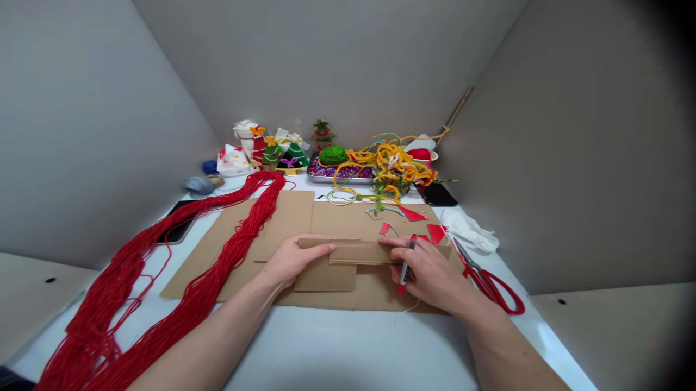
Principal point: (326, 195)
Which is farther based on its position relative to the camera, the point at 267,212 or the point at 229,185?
the point at 229,185

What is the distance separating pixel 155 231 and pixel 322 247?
364mm

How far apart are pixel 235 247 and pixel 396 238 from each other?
0.29 metres

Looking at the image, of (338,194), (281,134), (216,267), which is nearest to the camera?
(216,267)

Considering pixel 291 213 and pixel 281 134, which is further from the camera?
pixel 281 134

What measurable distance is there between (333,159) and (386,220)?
0.30 meters

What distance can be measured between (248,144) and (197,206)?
0.925 feet

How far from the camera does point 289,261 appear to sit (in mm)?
240

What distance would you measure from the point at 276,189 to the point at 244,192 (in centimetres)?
8.3

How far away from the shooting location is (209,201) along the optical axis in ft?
1.38

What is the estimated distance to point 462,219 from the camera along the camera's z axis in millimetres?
418

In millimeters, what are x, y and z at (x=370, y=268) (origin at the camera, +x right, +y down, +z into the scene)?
(80, 177, 311)

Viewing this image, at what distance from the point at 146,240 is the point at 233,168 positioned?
0.30m

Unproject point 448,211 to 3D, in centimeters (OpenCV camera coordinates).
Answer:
(31.4, 5.3, 43.8)

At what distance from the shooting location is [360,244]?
10.99 inches

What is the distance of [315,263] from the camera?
0.28 meters

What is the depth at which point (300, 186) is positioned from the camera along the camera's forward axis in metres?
0.52

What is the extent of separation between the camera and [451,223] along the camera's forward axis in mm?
401

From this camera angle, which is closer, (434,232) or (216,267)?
(216,267)

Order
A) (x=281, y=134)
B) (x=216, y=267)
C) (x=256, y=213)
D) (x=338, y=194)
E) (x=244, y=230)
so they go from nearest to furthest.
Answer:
1. (x=216, y=267)
2. (x=244, y=230)
3. (x=256, y=213)
4. (x=338, y=194)
5. (x=281, y=134)

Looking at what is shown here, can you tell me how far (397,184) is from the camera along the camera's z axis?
46.4 cm

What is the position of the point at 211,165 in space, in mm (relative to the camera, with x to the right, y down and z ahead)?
(-361, -125, 530)

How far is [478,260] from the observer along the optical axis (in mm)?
336
